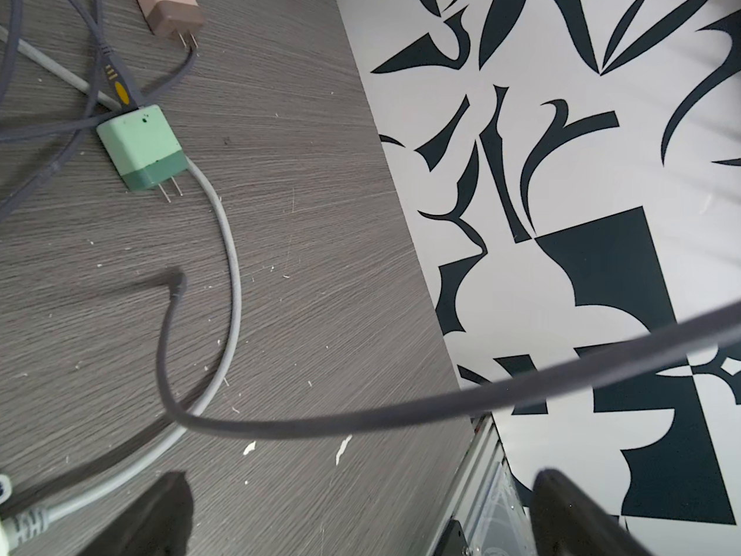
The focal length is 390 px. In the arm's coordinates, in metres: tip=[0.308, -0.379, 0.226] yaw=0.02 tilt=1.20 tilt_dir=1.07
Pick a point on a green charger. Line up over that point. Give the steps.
Green charger: pixel (137, 136)
Where the gripper would land: (52, 493)
Offset right in the image ≈ -0.022 m, after correcting for the viewing angle (in raw pixels, the point is right of the landing spot)
Offset up in the image ≈ 0.199 m
Image right, in the arm's axes = (cos(yaw), sin(yaw)) = (cos(0.02), sin(0.02)) = (1.000, 0.020)
Image up, in the arm's axes = (-sin(yaw), cos(yaw)) = (-0.020, 1.000)
Move = offset right · image right + offset up · image up = -0.022 · (1.000, 0.020) + 0.199 · (-0.020, 1.000) = (-0.026, 0.199) m
New position = tip + move = (0.308, -0.379) + (-0.026, 0.199) = (0.282, -0.180) m
Distance to move = √((-0.026)² + 0.199²) = 0.201 m
Lined up before moving (within 0.02 m)? 0.201 ≥ 0.02, so no
